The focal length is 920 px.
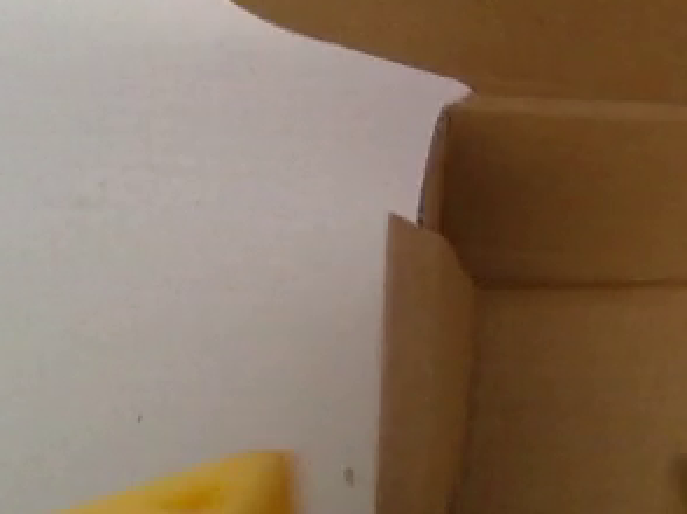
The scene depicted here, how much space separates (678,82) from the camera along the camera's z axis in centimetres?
10.0

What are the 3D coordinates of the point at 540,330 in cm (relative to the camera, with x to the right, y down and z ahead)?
(2.8, 1.0, 12.9)

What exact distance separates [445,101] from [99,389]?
2.59 inches

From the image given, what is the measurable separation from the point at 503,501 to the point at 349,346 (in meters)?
0.03

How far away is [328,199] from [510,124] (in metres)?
0.04

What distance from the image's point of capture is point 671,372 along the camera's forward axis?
12.6 cm

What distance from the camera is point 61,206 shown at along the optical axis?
0.14 m

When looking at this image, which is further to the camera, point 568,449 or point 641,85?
point 568,449

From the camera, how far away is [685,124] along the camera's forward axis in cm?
10.4

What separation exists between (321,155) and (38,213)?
0.04m

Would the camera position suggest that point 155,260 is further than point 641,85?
Yes

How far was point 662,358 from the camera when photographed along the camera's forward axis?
12.6cm

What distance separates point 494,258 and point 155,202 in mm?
52

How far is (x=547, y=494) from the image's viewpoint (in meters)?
0.12

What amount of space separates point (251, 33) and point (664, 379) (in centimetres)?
8.2

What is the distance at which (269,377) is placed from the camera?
0.450ft

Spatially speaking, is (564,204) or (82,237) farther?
(82,237)

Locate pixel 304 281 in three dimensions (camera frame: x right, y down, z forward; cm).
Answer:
(-0.5, 0.3, 13.9)

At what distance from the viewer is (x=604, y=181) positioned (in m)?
0.11

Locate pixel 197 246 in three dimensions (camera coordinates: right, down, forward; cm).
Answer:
(-2.1, -0.2, 14.0)

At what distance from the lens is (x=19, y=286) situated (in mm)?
140
